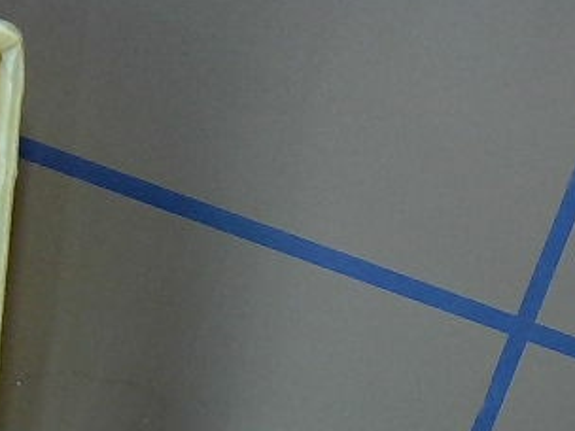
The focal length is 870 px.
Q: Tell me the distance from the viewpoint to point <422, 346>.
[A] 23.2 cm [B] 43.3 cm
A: B
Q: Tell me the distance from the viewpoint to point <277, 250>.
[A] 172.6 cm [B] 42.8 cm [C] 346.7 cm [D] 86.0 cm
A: B
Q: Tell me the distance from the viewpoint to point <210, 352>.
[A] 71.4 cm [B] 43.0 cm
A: B
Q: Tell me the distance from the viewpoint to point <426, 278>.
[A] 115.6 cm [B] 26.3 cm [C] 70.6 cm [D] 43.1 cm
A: D
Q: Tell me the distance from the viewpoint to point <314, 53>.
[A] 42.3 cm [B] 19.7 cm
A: A
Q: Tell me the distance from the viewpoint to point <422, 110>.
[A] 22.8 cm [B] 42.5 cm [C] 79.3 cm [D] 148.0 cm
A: B
